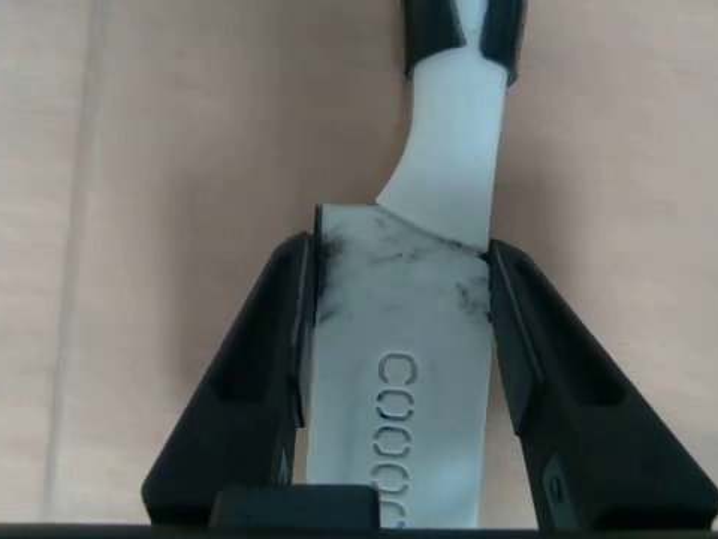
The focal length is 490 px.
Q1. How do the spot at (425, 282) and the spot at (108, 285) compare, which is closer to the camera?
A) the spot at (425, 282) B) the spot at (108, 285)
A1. A

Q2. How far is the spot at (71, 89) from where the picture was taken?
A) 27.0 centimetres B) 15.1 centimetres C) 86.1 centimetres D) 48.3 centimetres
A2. B

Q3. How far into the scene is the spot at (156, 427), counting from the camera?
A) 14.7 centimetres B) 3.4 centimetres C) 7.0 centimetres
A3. A

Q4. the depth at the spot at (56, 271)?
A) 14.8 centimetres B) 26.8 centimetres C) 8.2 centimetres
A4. A

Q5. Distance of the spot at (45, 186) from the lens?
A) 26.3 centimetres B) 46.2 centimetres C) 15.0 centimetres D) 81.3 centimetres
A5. C

